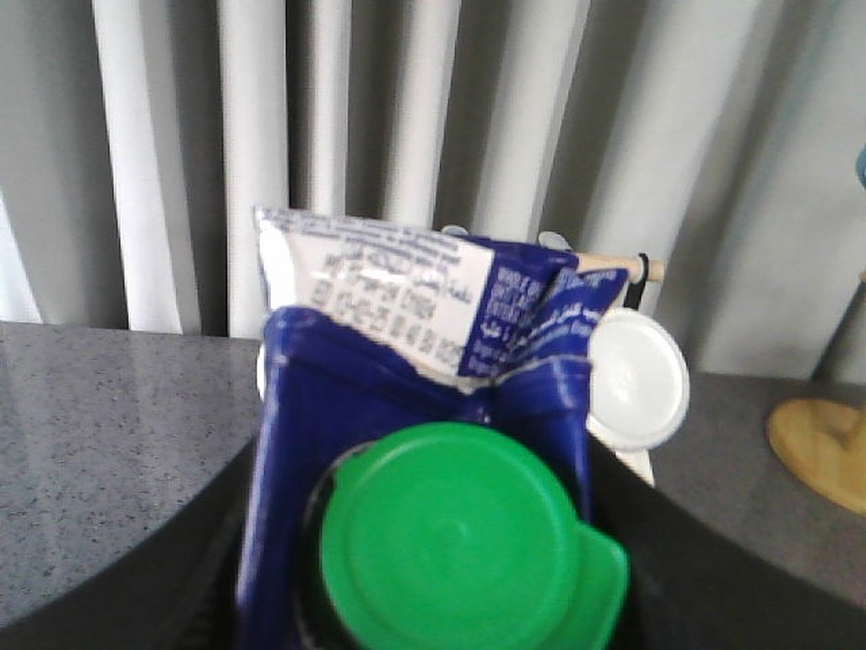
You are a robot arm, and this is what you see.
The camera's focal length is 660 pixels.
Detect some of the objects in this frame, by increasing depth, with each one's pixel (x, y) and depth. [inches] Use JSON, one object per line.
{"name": "white cup", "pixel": [640, 386], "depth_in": 14.0}
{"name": "white curtain", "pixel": [719, 141], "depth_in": 21.0}
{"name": "wooden stand", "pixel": [822, 442], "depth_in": 21.2}

